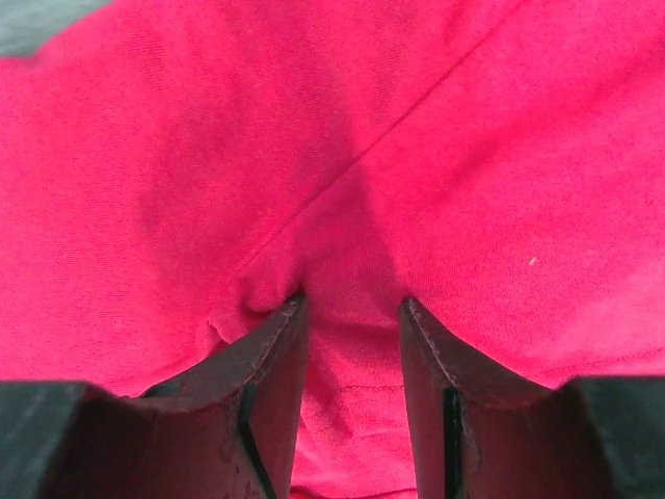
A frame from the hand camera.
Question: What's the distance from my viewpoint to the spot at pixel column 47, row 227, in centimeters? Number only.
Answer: 13.9

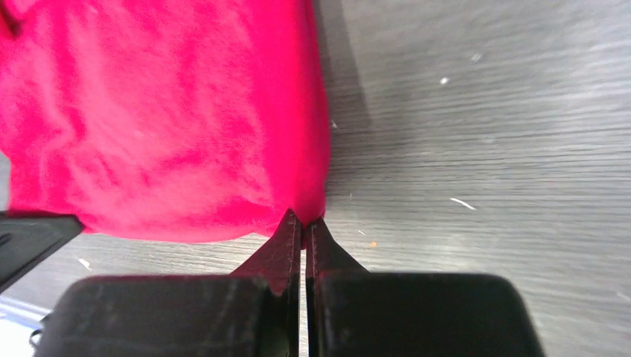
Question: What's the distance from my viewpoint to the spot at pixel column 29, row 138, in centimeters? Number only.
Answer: 19.5

